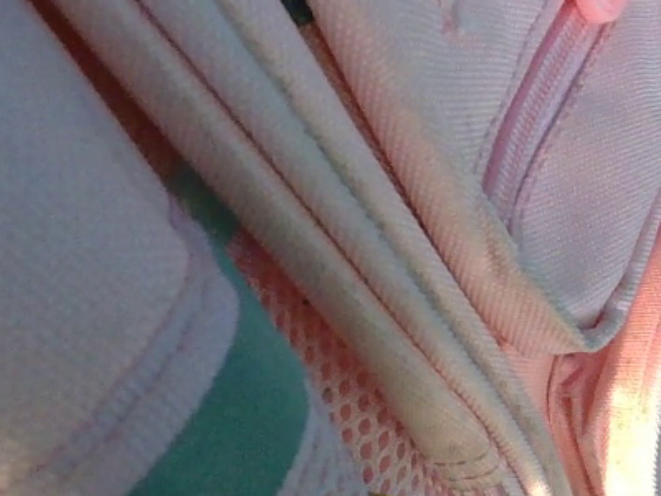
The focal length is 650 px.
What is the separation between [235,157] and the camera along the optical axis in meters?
0.073

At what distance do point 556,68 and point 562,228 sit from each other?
0.028 metres

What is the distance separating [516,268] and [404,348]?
0.082 feet

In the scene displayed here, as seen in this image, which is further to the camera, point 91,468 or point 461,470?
point 461,470

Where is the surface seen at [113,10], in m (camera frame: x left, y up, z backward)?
(0.021, 0.023, -0.063)

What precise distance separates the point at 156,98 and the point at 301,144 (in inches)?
0.66

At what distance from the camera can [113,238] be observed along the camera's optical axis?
51 millimetres

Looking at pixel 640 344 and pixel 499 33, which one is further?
pixel 640 344

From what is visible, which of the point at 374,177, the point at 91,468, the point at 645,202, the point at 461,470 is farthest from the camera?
the point at 645,202

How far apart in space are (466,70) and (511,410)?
0.179 ft

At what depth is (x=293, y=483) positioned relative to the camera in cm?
5.4

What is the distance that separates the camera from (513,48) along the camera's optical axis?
107mm

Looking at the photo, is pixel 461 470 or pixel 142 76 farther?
pixel 461 470

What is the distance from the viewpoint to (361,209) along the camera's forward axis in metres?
0.082

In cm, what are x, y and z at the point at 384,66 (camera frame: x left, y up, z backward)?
(-0.7, 2.3, -8.5)

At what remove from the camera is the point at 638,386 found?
129 millimetres

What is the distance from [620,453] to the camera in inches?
5.28

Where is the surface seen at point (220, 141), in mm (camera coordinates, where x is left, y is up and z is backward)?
(12, 11, -71)

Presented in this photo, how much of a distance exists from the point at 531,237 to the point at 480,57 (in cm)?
3.1

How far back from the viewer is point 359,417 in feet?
0.307

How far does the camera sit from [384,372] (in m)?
0.090

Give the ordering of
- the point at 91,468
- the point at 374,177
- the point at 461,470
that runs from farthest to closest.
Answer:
the point at 461,470
the point at 374,177
the point at 91,468
